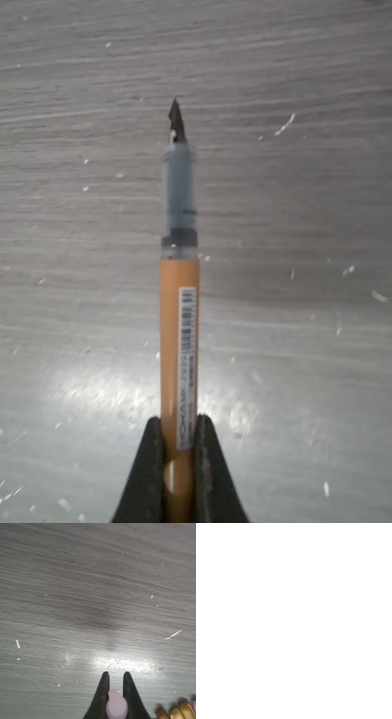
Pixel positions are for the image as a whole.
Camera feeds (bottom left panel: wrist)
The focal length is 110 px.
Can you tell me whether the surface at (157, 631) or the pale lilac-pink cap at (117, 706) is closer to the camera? The pale lilac-pink cap at (117, 706)
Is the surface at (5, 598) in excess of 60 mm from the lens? Yes
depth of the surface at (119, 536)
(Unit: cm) About 10.8 cm
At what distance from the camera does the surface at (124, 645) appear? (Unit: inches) About 5.3 in
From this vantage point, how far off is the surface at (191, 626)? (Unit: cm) About 12.5 cm
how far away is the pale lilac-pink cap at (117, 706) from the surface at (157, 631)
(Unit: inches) About 3.8 in
